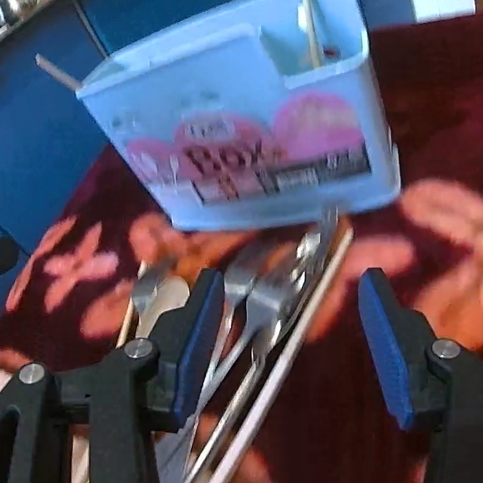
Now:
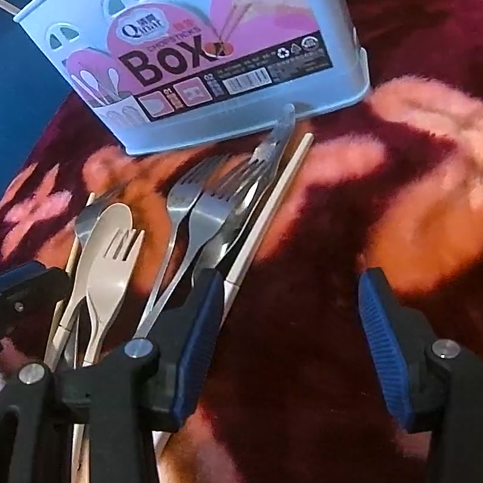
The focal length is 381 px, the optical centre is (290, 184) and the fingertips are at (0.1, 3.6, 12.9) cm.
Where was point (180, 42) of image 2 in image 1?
[243, 145]
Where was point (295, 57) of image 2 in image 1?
[341, 164]
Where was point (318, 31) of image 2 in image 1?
[363, 144]
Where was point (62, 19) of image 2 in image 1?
[129, 108]
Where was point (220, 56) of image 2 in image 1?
[276, 159]
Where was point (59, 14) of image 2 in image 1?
[126, 103]
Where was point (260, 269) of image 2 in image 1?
[310, 349]
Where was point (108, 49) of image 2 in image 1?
[174, 142]
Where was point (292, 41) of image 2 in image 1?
[340, 151]
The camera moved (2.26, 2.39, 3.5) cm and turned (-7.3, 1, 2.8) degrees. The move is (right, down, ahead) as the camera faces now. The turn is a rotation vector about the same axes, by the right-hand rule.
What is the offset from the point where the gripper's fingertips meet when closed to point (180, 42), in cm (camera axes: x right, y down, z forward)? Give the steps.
Same point in image 1: (243, 145)
Lens distortion: too large to triangulate
Depth by eye ≈ 17.8 cm
Right of the camera ≈ -5.5 cm
Down from the camera ≈ -7.2 cm
Offset = (right, down, depth) - fingertips = (-5.5, -7.2, 17.8) - (0.1, 3.6, 12.9) = (-5.6, -10.8, 4.9) cm
Is that point where the fingertips would close? no
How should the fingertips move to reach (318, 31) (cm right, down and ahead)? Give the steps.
Same point in image 1: (363, 144)
Lens distortion: too large to triangulate
Depth by eye ≈ 17.4 cm
Right of the camera ≈ 1.4 cm
Down from the camera ≈ -7.4 cm
Offset = (right, down, depth) - fingertips = (1.4, -7.4, 17.4) - (0.1, 3.6, 12.9) = (1.3, -11.0, 4.5) cm
Is that point where the fingertips would close? no
